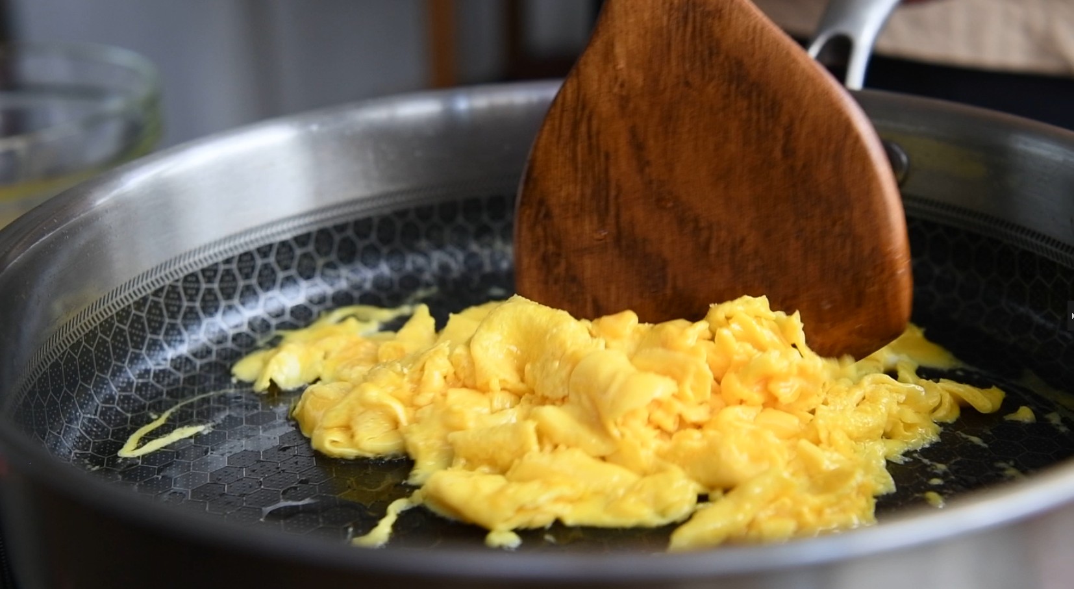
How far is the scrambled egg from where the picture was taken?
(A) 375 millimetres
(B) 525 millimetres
A

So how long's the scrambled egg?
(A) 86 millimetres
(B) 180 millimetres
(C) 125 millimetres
B

